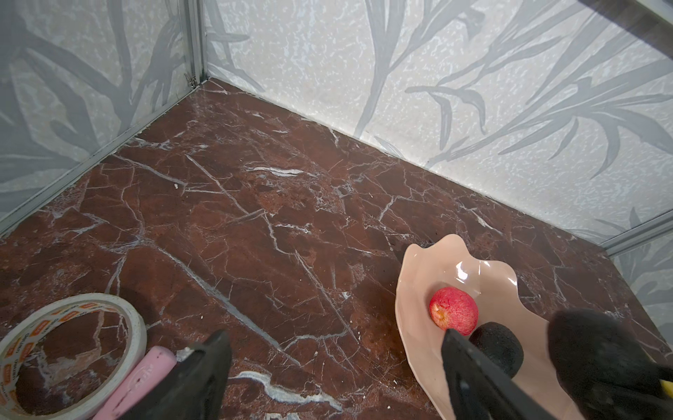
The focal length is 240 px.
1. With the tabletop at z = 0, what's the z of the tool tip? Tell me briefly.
The fingertips are 20.1 cm off the tabletop.
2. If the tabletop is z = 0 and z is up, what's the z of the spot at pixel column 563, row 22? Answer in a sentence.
The spot at pixel column 563, row 22 is 31.5 cm above the tabletop.
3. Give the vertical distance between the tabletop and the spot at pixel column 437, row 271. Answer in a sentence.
Relative to the tabletop, the height of the spot at pixel column 437, row 271 is 2.9 cm.
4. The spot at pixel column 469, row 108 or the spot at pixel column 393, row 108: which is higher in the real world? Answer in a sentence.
Of the spot at pixel column 469, row 108 and the spot at pixel column 393, row 108, the spot at pixel column 469, row 108 is higher.
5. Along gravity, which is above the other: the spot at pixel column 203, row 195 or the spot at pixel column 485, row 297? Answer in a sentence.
Of the spot at pixel column 203, row 195 and the spot at pixel column 485, row 297, the spot at pixel column 485, row 297 is higher.
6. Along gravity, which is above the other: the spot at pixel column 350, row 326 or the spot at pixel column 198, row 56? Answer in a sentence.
Of the spot at pixel column 350, row 326 and the spot at pixel column 198, row 56, the spot at pixel column 198, row 56 is higher.
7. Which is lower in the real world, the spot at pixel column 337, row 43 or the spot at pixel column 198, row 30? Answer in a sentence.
Of the spot at pixel column 337, row 43 and the spot at pixel column 198, row 30, the spot at pixel column 198, row 30 is lower.
